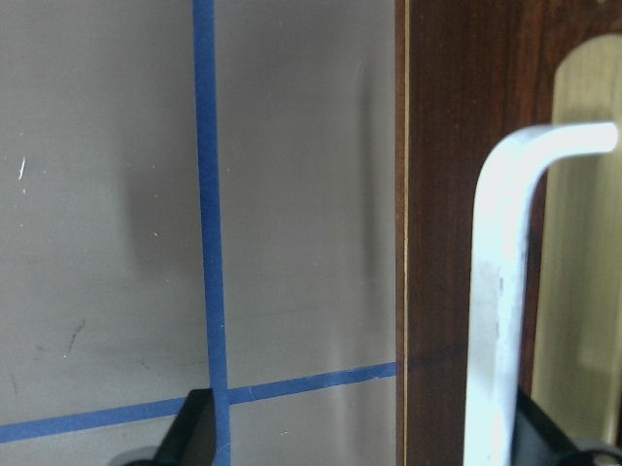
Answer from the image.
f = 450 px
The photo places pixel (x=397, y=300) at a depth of 28.8 centimeters.
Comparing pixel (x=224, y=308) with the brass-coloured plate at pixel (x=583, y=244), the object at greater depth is pixel (x=224, y=308).
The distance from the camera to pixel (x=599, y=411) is 14.1 centimeters.
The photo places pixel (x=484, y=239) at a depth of 13.2 centimeters.
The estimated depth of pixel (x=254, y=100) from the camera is 23.4 centimeters.
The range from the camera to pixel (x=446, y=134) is 22.5 centimeters.
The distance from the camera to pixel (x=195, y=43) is 21.9 centimeters.
